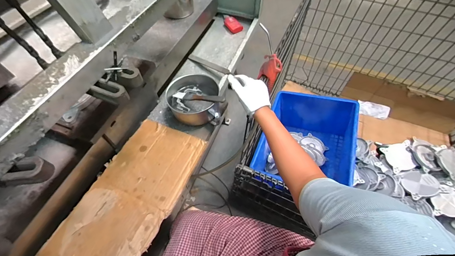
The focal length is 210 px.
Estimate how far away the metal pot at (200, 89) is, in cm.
59.4
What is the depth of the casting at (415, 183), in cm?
103.3
